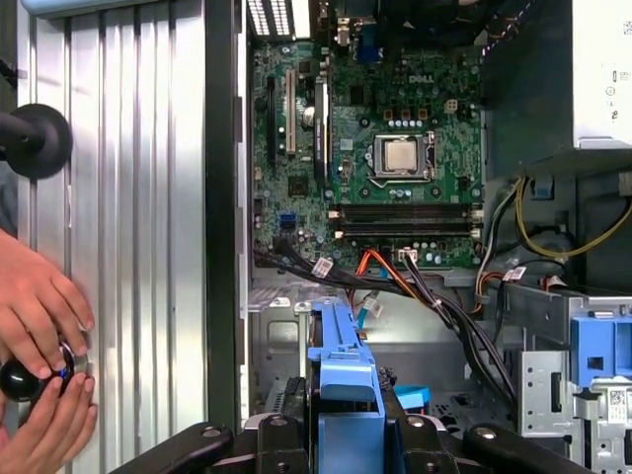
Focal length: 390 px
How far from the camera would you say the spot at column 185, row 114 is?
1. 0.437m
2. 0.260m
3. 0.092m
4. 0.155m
1. 0.437m
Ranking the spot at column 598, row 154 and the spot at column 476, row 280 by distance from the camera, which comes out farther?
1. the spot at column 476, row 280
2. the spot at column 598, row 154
1. the spot at column 476, row 280
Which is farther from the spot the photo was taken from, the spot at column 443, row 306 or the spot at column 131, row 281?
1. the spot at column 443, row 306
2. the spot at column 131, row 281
2. the spot at column 131, row 281
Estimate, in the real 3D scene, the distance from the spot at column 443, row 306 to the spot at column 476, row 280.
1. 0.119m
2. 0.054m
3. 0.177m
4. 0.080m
4. 0.080m
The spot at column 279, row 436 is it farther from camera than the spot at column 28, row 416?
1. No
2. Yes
1. No
